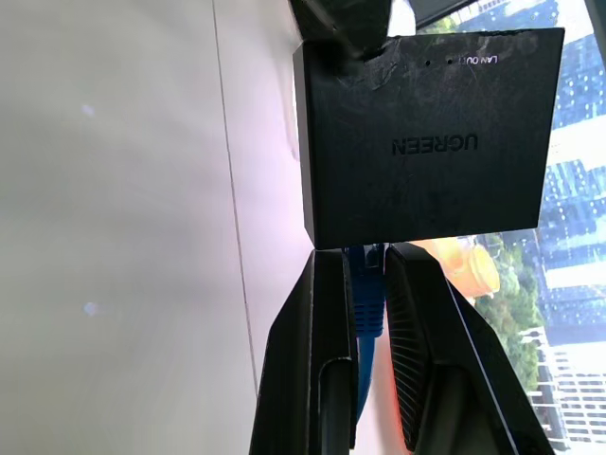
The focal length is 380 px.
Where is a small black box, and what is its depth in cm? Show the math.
Position in the image: (423, 136)
Edge pixels: (301, 146), (549, 132)
Size in the image = √((549 − 301)² + (146 − 132)²) = 248 px
Actual size ≈ 5.6 cm
Depth = focal length × actual size / size in the image = 380 × 5.6 / 248 = 8.6 cm
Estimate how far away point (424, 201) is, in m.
0.085
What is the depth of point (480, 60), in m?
0.078
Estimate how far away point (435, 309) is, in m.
0.068
